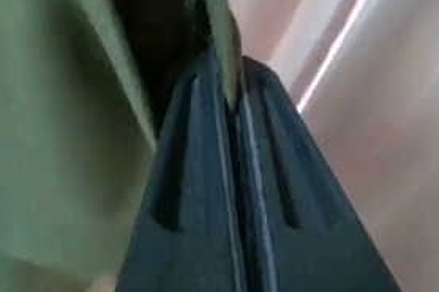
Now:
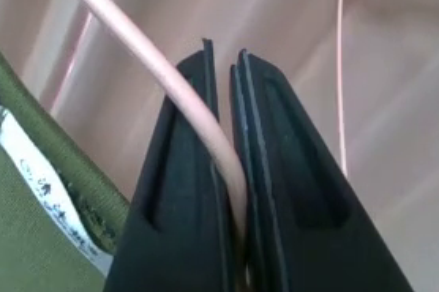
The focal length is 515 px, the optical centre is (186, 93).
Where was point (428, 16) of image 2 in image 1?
out of view
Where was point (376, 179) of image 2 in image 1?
out of view
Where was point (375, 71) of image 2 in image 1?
out of view
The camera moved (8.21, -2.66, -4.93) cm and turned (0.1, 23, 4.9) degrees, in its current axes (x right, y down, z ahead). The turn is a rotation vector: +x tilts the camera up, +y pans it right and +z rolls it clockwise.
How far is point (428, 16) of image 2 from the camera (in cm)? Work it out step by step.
Same point in image 1: out of view, so can't triangulate
Depth by eye ≈ 51.2 cm
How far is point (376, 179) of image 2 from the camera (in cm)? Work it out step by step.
Same point in image 1: out of view, so can't triangulate
Depth by eye ≈ 62.6 cm
